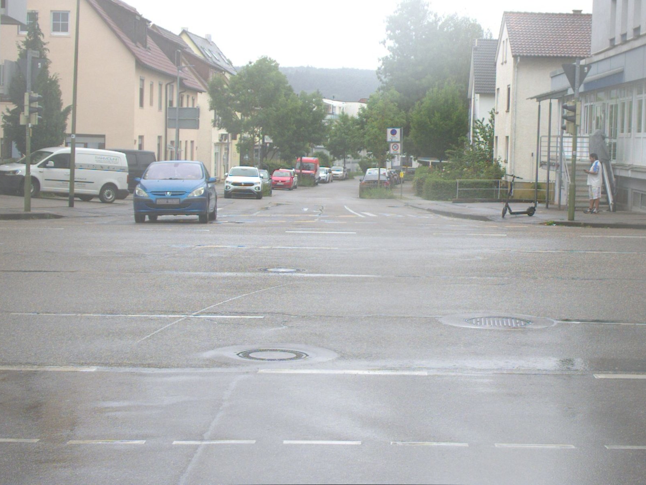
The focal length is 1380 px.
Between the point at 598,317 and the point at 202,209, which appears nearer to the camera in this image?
the point at 598,317

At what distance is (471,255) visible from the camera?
23493 mm

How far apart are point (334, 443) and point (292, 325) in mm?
6418

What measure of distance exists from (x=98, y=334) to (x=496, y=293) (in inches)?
233

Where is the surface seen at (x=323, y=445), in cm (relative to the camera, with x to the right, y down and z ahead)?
(0, 131, 902)

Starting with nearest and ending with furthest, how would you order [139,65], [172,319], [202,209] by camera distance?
1. [172,319]
2. [202,209]
3. [139,65]

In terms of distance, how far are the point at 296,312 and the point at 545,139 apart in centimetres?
5916

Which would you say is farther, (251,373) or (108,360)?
(108,360)

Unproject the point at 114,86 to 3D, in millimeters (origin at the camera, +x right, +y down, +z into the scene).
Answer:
(-9935, -7346, 65881)

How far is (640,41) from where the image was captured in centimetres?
4451

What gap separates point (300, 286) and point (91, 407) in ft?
27.6

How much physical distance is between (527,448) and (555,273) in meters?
12.2

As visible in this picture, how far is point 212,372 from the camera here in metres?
12.4

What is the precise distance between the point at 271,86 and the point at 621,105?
3232 cm

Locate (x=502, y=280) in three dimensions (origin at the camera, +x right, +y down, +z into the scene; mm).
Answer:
(2579, 546, 19908)

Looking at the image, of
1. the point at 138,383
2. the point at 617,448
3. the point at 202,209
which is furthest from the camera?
the point at 202,209

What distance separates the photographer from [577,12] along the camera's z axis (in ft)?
254

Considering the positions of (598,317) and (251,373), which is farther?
(598,317)

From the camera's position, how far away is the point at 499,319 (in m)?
16.1

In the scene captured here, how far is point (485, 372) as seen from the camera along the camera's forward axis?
1252 centimetres

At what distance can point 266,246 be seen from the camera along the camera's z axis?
24.6 m

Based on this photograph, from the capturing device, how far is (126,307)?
16.8m

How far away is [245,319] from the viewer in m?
15.9
